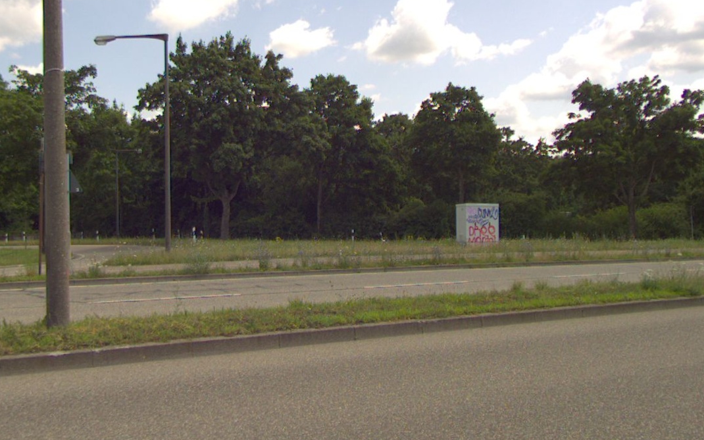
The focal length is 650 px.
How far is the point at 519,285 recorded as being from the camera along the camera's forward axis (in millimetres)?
10459

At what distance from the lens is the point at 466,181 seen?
6460 centimetres

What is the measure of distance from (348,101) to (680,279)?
142 feet

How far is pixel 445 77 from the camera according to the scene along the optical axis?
5311cm

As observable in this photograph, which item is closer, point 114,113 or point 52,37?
point 52,37

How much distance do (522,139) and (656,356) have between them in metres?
60.9

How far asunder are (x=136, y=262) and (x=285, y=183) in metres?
43.6

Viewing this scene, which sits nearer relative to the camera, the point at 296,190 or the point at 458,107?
the point at 458,107

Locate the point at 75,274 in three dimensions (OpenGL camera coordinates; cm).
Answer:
(-633, -122, -1410)

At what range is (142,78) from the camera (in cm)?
4141

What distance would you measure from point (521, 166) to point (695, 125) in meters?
19.7

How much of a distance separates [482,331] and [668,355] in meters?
1.79

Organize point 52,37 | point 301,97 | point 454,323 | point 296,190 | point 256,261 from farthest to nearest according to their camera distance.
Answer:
point 296,190, point 301,97, point 256,261, point 454,323, point 52,37

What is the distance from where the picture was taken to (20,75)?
32458 millimetres

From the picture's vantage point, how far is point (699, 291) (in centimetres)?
1189

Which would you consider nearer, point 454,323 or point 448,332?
point 448,332

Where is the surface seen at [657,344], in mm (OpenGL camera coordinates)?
(3187, -1271, -7554)

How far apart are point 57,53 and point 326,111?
47.5m

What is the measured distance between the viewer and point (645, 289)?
11091 millimetres

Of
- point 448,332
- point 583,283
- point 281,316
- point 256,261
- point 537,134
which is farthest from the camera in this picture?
point 537,134

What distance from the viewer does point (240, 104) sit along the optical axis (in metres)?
41.6

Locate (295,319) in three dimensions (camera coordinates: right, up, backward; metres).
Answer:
(-0.64, -1.05, -7.11)

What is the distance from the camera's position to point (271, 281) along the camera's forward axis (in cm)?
1319
